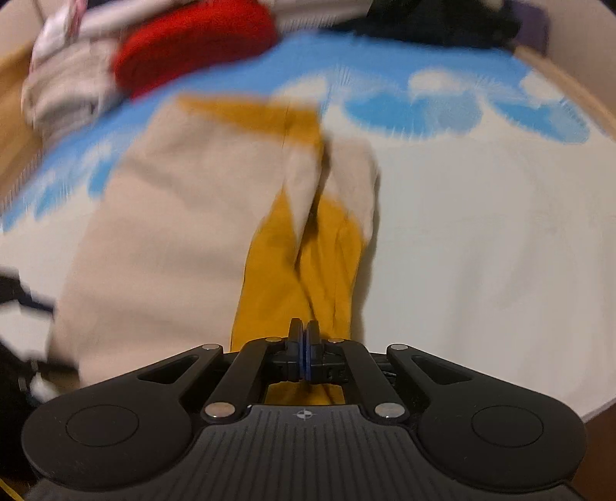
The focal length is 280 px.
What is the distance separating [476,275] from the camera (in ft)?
0.769

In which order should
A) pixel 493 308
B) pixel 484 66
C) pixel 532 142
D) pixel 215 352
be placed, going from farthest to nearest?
pixel 484 66 > pixel 532 142 > pixel 493 308 > pixel 215 352

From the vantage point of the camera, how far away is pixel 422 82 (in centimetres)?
48.1

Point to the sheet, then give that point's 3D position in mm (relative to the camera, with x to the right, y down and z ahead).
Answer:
(481, 231), at (184, -26, 261)

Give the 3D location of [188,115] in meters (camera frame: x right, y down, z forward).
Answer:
(-0.136, -0.164, 0.290)

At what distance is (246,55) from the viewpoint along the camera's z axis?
2.447 feet

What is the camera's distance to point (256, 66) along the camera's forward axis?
0.720 meters

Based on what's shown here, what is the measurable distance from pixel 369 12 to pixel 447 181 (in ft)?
2.951

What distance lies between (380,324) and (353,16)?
1.129m

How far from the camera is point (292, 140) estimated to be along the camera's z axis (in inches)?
11.19

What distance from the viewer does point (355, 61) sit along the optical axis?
60.2 cm

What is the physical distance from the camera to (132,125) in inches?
27.04

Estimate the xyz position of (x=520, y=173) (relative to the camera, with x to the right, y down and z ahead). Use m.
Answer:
(0.290, -0.111, 0.296)

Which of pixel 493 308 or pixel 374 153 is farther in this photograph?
pixel 374 153

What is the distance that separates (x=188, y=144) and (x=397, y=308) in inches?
10.81

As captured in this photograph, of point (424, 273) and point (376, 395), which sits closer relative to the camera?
point (376, 395)

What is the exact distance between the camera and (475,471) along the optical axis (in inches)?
1.29
